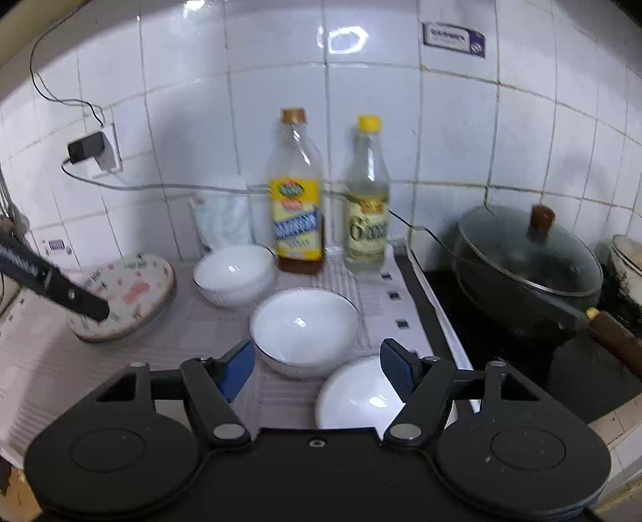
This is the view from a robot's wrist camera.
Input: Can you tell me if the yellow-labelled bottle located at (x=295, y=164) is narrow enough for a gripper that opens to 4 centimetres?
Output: no
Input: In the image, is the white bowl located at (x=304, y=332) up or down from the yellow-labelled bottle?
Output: down
